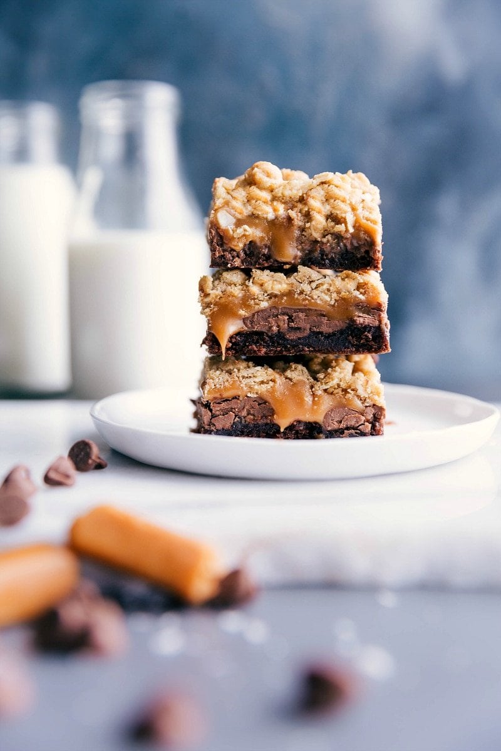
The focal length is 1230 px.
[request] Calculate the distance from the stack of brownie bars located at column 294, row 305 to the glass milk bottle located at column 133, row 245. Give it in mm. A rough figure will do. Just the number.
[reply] 143
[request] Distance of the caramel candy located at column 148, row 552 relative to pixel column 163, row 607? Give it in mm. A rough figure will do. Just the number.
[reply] 14
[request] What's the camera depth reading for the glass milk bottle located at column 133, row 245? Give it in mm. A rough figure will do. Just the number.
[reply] 519
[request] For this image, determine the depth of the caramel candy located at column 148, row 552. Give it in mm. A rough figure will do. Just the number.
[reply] 301
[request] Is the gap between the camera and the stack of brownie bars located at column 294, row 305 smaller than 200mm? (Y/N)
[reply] N.
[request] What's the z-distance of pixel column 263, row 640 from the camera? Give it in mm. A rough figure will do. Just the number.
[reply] 293
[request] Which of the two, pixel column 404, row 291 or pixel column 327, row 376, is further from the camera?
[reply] pixel column 404, row 291
